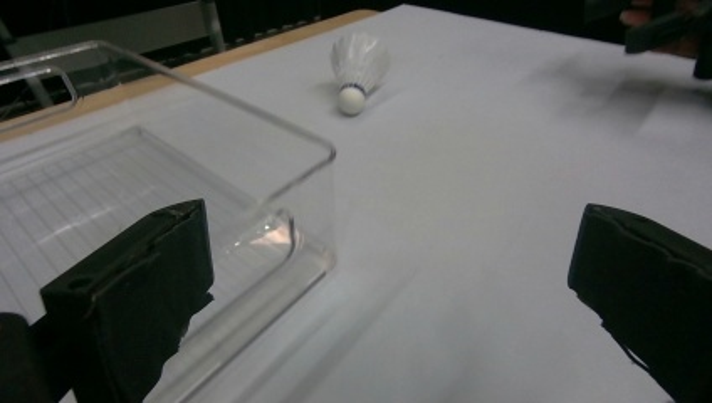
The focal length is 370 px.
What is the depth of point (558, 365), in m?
0.176
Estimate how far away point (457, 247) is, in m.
0.231
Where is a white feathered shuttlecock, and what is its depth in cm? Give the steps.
Pixel: (360, 52)
Edges: (335, 74), (383, 74)
Size in pixels = 383 - 335 = 48 px
Physical size ≈ 5.1 cm
Depth = focal length * physical size / size in pixels = 370 * 5.1 / 48 = 39.3 cm
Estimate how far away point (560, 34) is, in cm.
58.9
